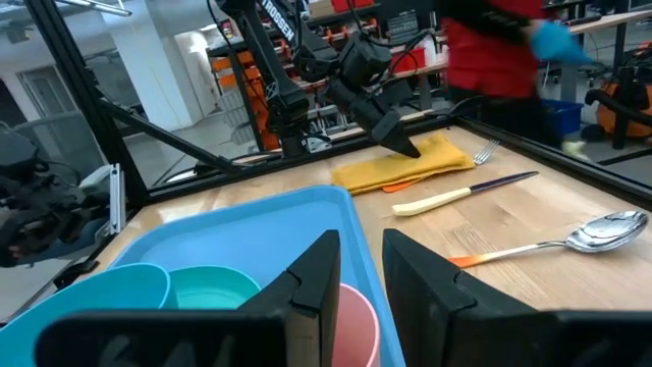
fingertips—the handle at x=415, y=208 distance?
0.33 m
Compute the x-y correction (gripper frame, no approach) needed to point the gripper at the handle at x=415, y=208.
right 0.10 m and down 0.12 m
